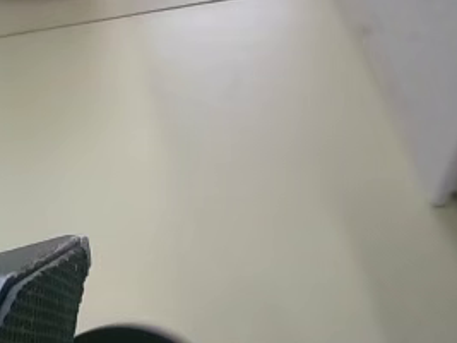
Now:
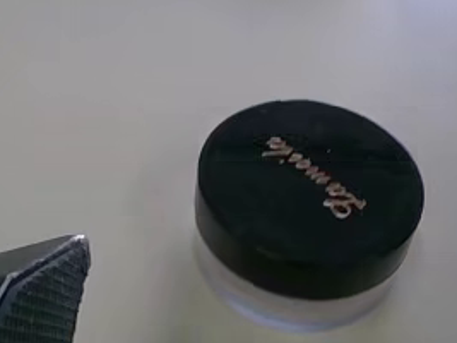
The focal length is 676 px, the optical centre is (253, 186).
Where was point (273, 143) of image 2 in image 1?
out of view
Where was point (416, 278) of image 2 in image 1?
out of view
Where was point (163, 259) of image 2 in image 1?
out of view
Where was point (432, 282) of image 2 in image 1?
out of view
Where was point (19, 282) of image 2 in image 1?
on the gripper
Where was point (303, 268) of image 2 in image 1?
out of view
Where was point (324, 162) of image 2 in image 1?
out of view
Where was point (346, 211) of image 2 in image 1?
out of view
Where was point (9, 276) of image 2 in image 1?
on the gripper
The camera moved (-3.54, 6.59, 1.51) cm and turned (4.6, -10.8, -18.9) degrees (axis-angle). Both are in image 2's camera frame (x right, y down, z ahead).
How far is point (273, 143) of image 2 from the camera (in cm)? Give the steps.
In image 1: out of view, so can't triangulate
Estimated depth ≈ 16.2 cm
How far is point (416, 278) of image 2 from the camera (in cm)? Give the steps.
In image 1: out of view, so can't triangulate
Estimated depth ≈ 16.7 cm
